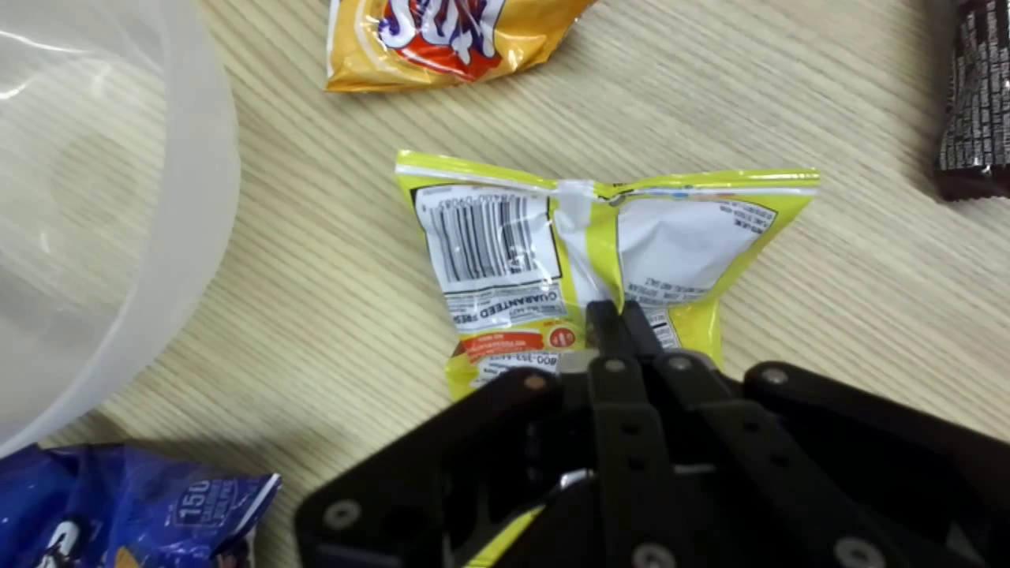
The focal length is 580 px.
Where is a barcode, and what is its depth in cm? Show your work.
Pixel: (482, 229)
Endpoints: (441, 246), (530, 234)
Span in the image = sqrt((530 - 441)^2 + (246 - 234)^2) = 90 px
Real span: about 2.8 cm
Distance = focal length * real span / span in the image = 580 * 2.8 / 90 = 18.0 cm
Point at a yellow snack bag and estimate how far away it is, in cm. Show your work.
Pixel: (405, 44)
Endpoints: (327, 45), (557, 45)
Span in the image = 557 - 327 = 230 px
Real span: about 8.4 cm
Distance = focal length * real span / span in the image = 580 * 8.4 / 230 = 21.2 cm
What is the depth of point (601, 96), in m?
0.224
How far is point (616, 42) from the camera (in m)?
0.223
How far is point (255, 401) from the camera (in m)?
0.239
